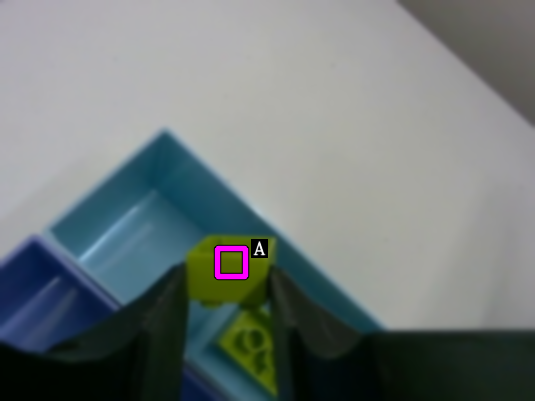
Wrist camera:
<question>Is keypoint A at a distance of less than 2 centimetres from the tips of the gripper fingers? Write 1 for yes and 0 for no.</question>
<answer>1</answer>
